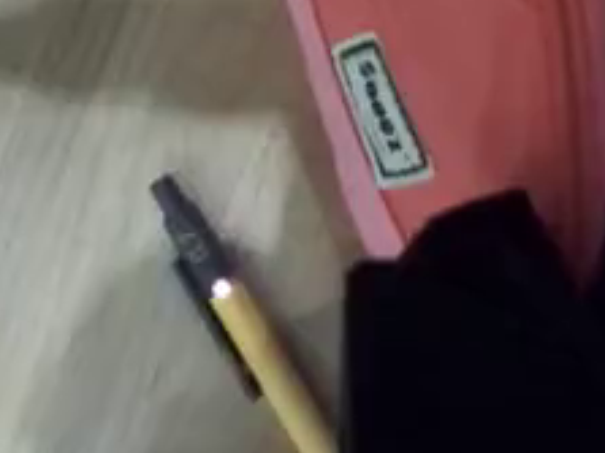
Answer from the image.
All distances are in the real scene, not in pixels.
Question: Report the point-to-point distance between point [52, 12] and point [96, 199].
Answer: 2.1 inches

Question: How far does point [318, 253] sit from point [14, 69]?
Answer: 3.8 inches

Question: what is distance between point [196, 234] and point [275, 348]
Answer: 1.5 inches

